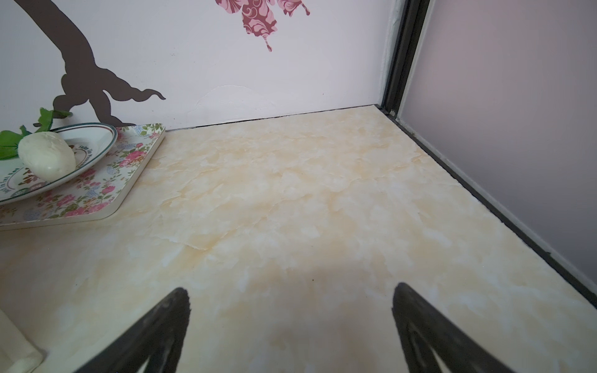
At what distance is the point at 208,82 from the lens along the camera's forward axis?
434 millimetres

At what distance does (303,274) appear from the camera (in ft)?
0.656

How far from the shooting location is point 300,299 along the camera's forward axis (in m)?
0.184

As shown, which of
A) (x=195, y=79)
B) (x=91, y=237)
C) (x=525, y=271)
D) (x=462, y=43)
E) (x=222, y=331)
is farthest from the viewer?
(x=195, y=79)

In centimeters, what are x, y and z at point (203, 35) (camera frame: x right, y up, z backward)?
(-16.3, 25.2, -39.1)

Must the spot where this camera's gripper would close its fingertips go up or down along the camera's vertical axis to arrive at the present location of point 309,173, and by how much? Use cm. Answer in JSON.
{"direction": "up", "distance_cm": 5.9}

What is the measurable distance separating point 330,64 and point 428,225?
1.196 feet

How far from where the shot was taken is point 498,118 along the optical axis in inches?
11.27

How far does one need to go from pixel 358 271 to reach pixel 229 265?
126 mm

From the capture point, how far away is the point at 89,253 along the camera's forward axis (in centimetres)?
22.5

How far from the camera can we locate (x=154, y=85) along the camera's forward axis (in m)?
0.420

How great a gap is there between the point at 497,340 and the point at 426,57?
41.4 cm

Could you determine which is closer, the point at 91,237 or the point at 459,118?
the point at 91,237

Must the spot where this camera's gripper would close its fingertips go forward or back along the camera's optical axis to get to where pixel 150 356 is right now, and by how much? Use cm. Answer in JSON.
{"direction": "back", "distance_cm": 2.2}

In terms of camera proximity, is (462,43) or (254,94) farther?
(254,94)

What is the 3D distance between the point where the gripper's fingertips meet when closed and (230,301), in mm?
117

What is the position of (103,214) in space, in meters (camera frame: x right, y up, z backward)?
(-0.231, -0.041, -0.257)

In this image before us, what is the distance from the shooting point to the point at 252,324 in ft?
0.565

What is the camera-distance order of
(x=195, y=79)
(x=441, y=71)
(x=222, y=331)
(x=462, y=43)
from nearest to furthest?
1. (x=222, y=331)
2. (x=462, y=43)
3. (x=441, y=71)
4. (x=195, y=79)

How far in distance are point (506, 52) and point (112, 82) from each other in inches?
25.13

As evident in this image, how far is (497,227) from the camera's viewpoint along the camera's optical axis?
0.223 m

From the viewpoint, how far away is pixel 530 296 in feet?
0.578

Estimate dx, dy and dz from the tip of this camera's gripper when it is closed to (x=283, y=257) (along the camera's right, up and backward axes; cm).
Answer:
(-0.9, -2.4, -11.8)

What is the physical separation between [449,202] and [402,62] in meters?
0.315

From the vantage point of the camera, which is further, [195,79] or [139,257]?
[195,79]

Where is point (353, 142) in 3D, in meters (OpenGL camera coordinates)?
(0.107, 0.059, -0.359)

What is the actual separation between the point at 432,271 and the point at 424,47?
1.279ft
